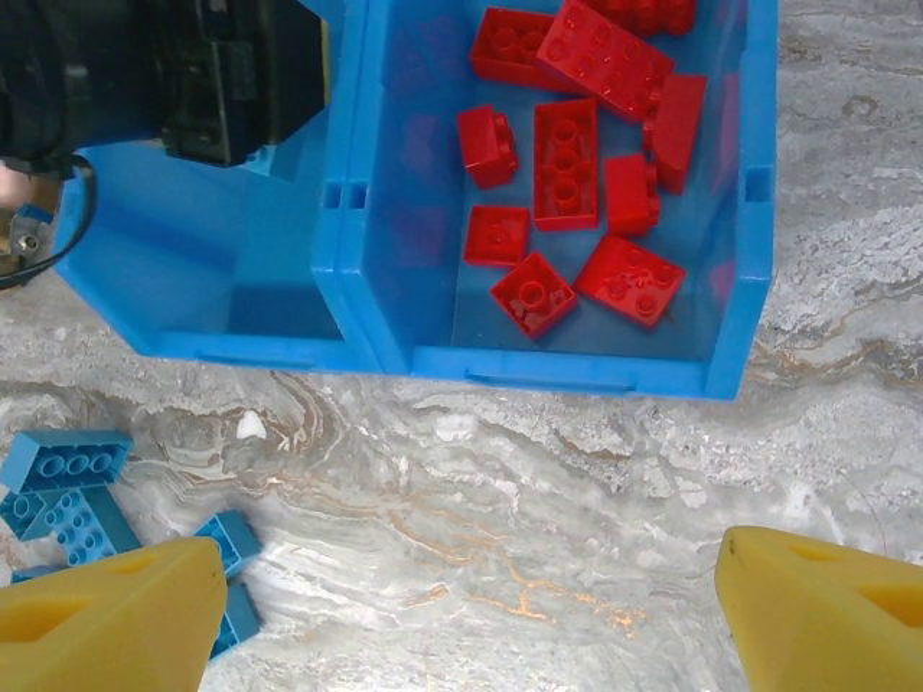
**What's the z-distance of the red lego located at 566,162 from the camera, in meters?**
0.293 meters.

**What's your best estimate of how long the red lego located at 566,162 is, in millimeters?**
66 millimeters.

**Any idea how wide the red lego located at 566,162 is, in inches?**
1.3 inches.

